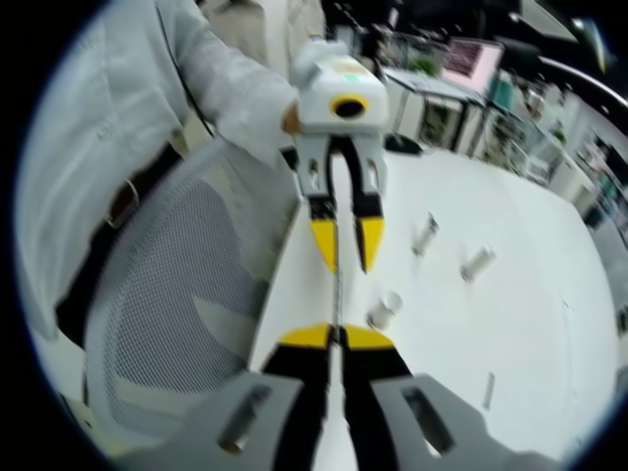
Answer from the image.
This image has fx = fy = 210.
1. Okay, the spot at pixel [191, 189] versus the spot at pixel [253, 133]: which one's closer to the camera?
the spot at pixel [191, 189]
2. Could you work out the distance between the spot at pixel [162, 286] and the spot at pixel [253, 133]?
approx. 0.214 metres
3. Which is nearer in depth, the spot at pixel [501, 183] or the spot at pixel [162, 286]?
the spot at pixel [162, 286]
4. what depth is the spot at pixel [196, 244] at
approx. 0.200 metres
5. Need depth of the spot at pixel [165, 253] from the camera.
approx. 0.167 metres
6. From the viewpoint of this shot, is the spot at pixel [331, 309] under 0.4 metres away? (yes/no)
yes
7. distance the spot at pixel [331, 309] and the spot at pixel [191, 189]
approx. 0.217 metres
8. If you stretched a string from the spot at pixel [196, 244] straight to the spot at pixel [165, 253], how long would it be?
approx. 0.040 metres
